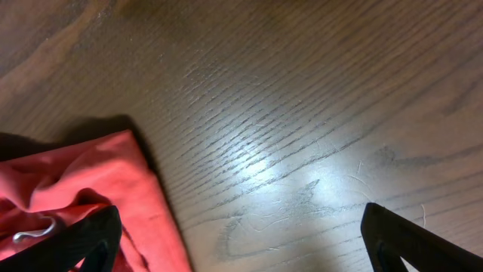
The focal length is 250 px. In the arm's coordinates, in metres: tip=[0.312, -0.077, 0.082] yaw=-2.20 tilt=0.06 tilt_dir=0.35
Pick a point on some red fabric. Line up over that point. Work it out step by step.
Red fabric: pixel (61, 182)
Spot straight below the gripper: (246, 133)
Error right in the image ≈ -0.141 m
Error up in the image ≈ -0.038 m
Image right, in the arm's axes = (cos(yaw), sin(yaw)) = (cos(-2.20), sin(-2.20)) = (-0.589, -0.808)
Image up, in the arm's axes = (-sin(yaw), cos(yaw)) = (0.808, -0.589)
Move = error right × image right + error up × image up = -0.141 × (-0.589, -0.808) + (-0.038) × (0.808, -0.589) = (0.052, 0.136) m
Goal = tip + move = (0.312, -0.077) + (0.052, 0.136) = (0.364, 0.059) m
Length of the move = √(0.052² + 0.136²) = 0.146 m
Lined up before the move (within 0.02 m)? 0.146 ≥ 0.02, so no
